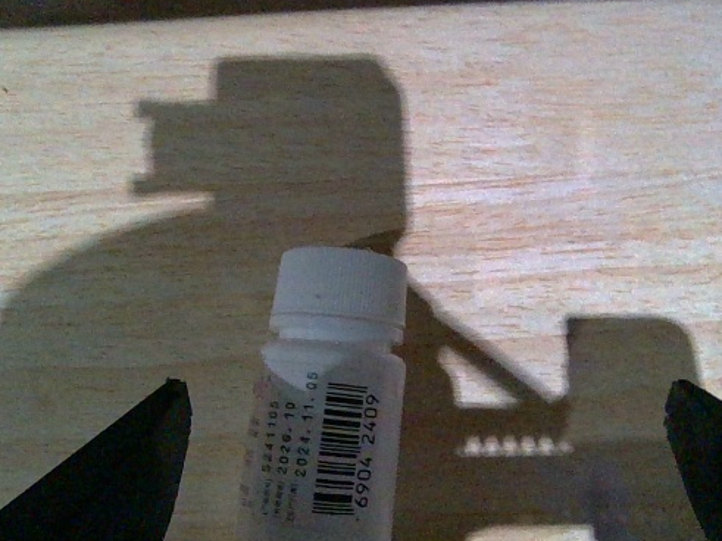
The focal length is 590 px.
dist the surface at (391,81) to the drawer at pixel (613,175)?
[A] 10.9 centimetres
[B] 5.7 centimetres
[B] 5.7 centimetres
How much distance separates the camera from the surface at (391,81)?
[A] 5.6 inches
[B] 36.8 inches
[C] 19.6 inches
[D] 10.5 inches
[A] 5.6 inches
